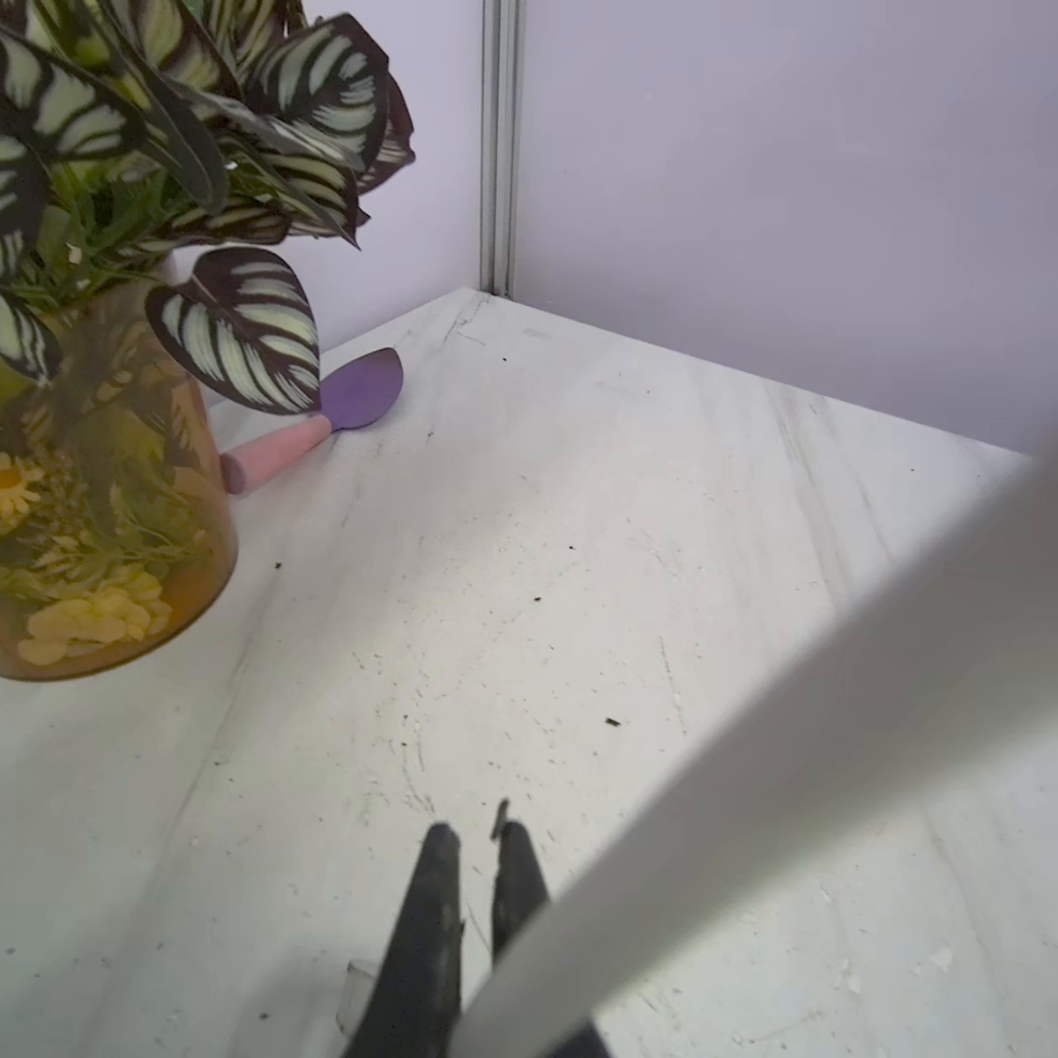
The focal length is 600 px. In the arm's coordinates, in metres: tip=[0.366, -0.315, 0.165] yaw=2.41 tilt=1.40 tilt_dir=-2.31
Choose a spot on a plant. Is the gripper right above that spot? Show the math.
Plant: pixel (16, 138)
Where the gripper would land: below the image
Error right in the image ≈ -0.107 m
Error up in the image ≈ 0.113 m
Image right, in the arm's axes = (cos(yaw), sin(yaw)) = (cos(2.41), sin(2.41)) = (-0.744, 0.668)
Image up, in the arm's axes = (-sin(yaw), cos(yaw)) = (-0.668, -0.744)
Move = error right · image right + error up · image up = -0.107 · (-0.744, 0.668) + 0.113 · (-0.668, -0.744) = (0.004, -0.156) m
Target = tip + move = (0.366, -0.315) + (0.004, -0.156) = (0.370, -0.471) m
Distance to move = √(0.004² + (-0.156)²) = 0.156 m
Lined up (within 0.02 m)? 0.156 ≥ 0.02, so no
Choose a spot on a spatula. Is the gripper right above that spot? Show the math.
Spatula: pixel (359, 389)
Where the gripper would land: below the image
Error right in the image ≈ -0.100 m
Error up in the image ≈ 0.406 m
Image right, in the arm's axes = (cos(yaw), sin(yaw)) = (cos(2.41), sin(2.41)) = (-0.744, 0.668)
Image up, in the arm's axes = (-sin(yaw), cos(yaw)) = (-0.668, -0.744)
Move = error right · image right + error up · image up = -0.100 · (-0.744, 0.668) + 0.406 · (-0.668, -0.744) = (-0.197, -0.369) m
Target = tip + move = (0.366, -0.315) + (-0.197, -0.369) = (0.169, -0.684) m
Distance to move = √((-0.197)² + (-0.369)²) = 0.418 m
Lined up (within 0.02 m)? 0.418 ≥ 0.02, so no
